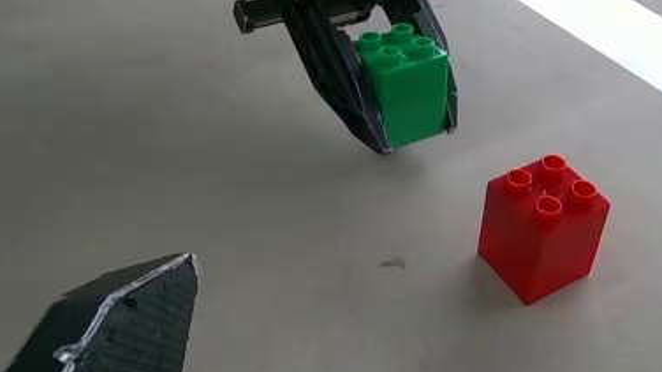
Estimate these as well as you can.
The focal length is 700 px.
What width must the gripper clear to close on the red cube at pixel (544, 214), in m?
It's about 0.044 m across.
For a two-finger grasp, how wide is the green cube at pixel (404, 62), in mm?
About 29 mm across.
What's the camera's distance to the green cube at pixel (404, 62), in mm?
Close to 265 mm.
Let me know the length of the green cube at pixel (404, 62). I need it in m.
0.045 m end to end.
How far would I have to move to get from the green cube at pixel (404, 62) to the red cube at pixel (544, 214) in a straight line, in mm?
That's roughly 87 mm.
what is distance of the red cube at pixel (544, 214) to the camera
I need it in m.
That's 0.213 m.
